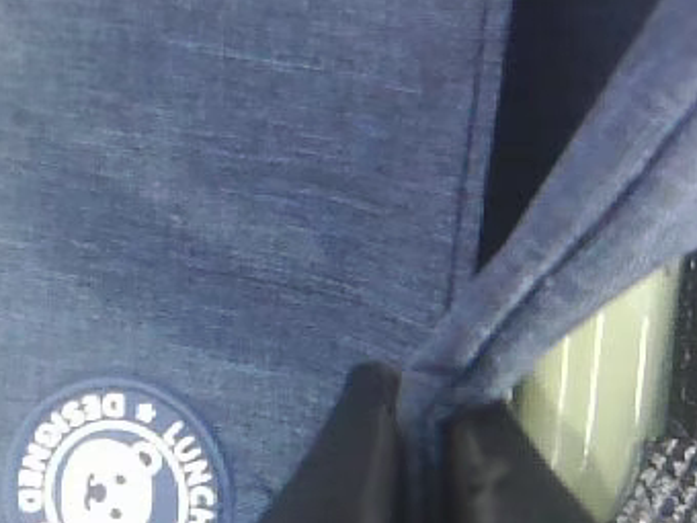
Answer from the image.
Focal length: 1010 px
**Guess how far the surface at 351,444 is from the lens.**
10.2 centimetres, roughly.

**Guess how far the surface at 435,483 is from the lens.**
9.9 centimetres, roughly.

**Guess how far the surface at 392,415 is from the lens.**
10.6 centimetres, roughly.

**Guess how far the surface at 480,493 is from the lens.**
9.0 centimetres, roughly.

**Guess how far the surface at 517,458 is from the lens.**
9.8 centimetres, roughly.

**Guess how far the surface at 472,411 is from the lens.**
10.7 centimetres, roughly.

